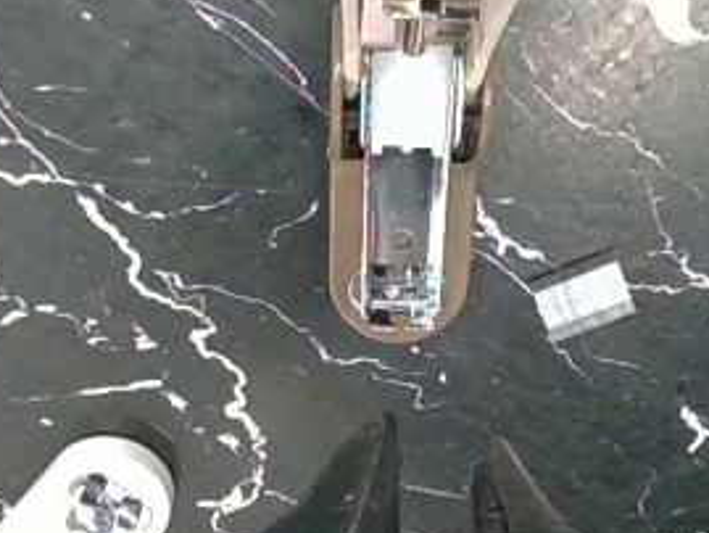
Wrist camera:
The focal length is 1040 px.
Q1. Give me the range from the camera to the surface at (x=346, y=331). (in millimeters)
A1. Approximately 216 millimeters

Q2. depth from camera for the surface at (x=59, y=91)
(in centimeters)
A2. Approximately 19.8 centimeters

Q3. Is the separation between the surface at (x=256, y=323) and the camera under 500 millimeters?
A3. Yep

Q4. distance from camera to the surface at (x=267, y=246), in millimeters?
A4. Approximately 209 millimeters

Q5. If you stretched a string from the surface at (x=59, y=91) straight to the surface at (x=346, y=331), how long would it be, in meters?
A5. Approximately 0.072 meters

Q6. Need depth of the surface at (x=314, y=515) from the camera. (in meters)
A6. Approximately 0.106 meters

